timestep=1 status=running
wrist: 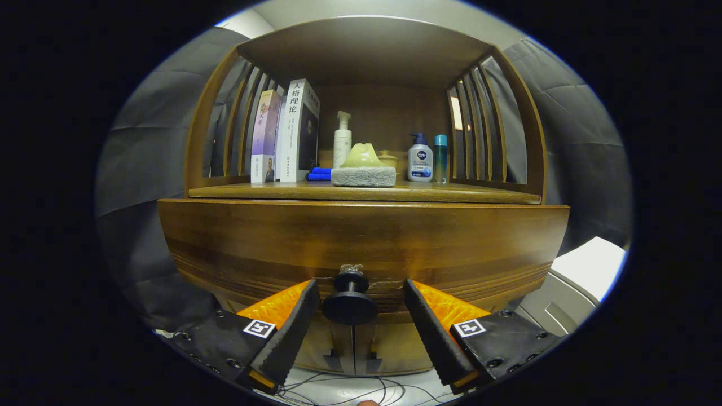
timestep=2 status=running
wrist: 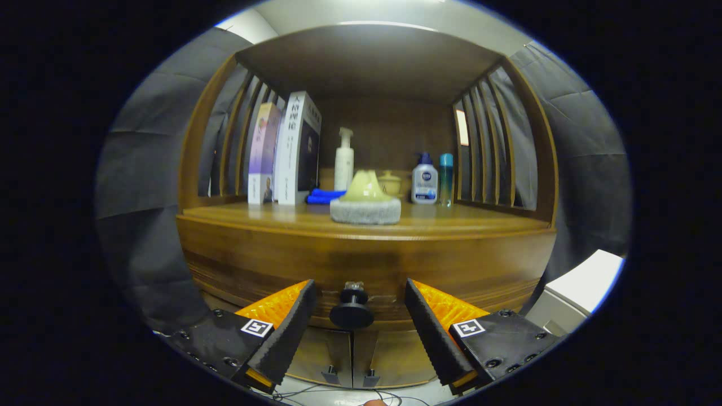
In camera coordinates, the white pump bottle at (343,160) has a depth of 393 mm.
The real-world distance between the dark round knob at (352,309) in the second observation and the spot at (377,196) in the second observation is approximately 115 mm.
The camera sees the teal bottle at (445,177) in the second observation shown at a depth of 411 mm.
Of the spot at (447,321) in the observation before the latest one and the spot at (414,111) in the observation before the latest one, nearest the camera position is the spot at (447,321) in the observation before the latest one.
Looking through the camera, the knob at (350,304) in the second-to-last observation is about 117 mm away.
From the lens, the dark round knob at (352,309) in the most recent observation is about 115 mm away.
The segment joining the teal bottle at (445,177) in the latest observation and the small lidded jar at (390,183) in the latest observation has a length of 140 mm.
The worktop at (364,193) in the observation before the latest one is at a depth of 160 mm.
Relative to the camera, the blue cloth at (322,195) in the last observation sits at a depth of 341 mm.
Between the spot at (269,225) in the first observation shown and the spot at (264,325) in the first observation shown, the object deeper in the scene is the spot at (269,225) in the first observation shown.
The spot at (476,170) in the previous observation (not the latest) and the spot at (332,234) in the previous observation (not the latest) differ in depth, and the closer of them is the spot at (332,234) in the previous observation (not the latest).
